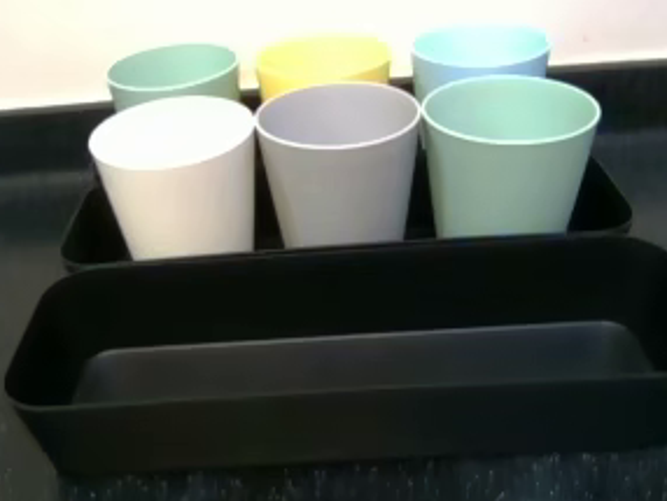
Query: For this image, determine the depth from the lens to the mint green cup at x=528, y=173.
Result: 30.2 centimeters.
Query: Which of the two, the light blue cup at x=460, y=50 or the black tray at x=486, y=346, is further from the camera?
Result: The light blue cup.
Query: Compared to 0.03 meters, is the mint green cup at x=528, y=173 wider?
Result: Yes.
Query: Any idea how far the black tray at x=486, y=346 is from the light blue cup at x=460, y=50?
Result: 17.9 centimeters.
